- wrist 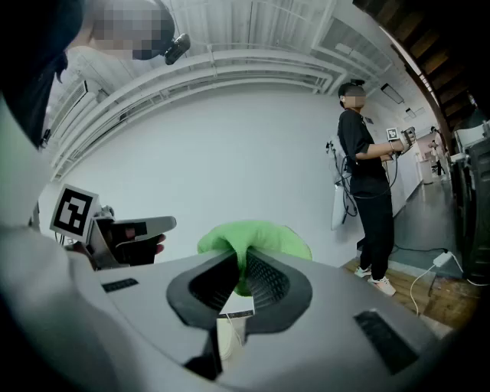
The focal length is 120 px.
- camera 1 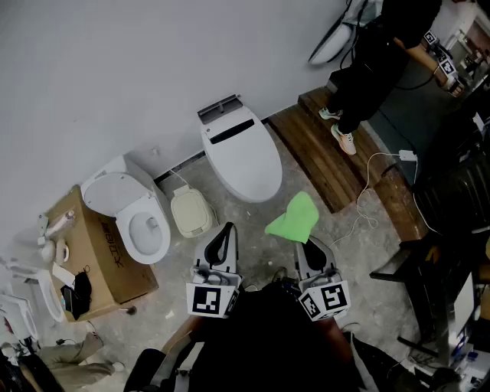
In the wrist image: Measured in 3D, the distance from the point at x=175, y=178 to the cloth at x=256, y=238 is 120.6 cm.
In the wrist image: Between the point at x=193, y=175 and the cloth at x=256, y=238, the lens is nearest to the cloth at x=256, y=238.
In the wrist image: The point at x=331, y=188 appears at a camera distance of 109.6 cm.
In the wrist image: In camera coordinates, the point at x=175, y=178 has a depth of 106.1 cm.
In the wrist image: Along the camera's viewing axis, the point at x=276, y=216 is 103.3 cm out.
